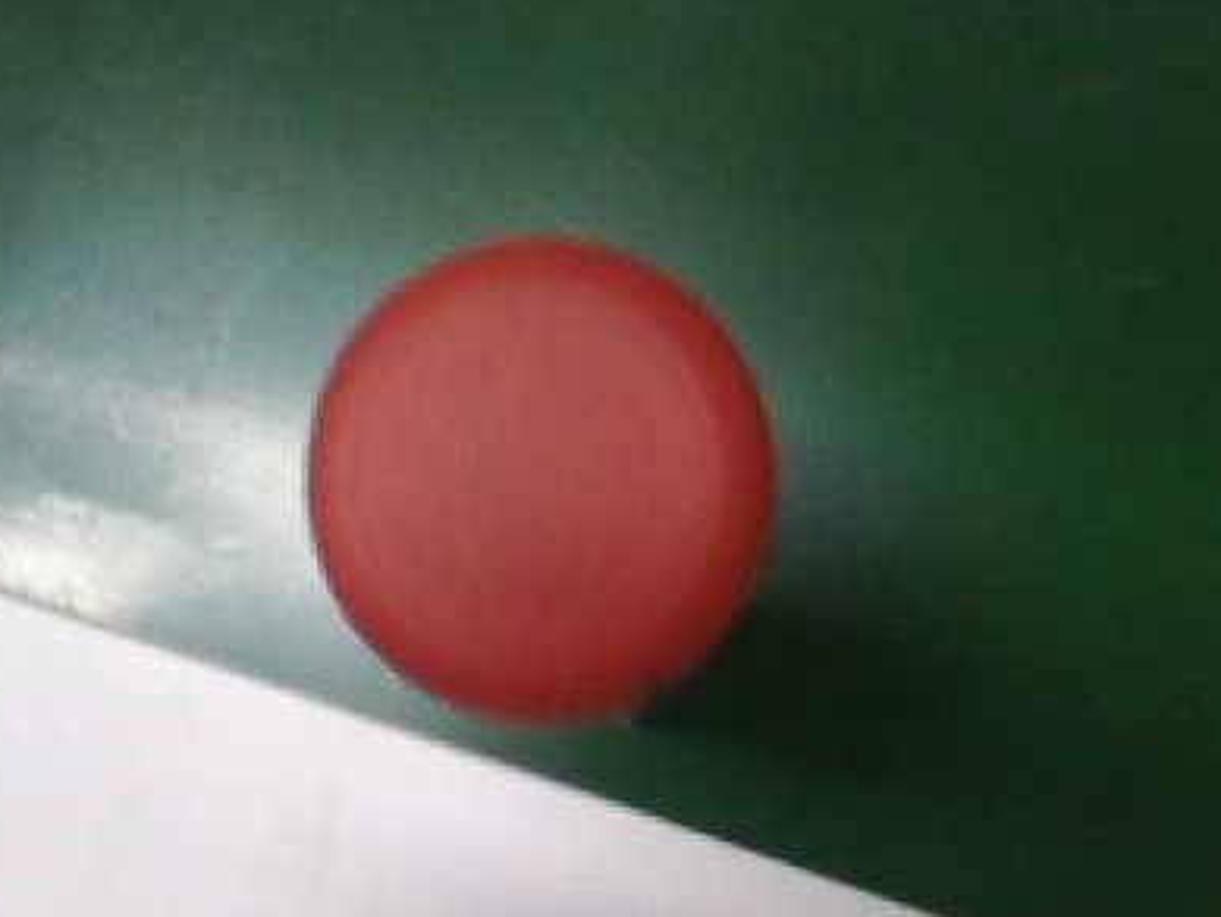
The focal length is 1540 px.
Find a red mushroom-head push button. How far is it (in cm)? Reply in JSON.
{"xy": [547, 475], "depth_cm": 8.7}
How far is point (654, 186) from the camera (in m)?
0.195
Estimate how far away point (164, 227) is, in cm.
20.4
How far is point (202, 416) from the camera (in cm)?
20.3
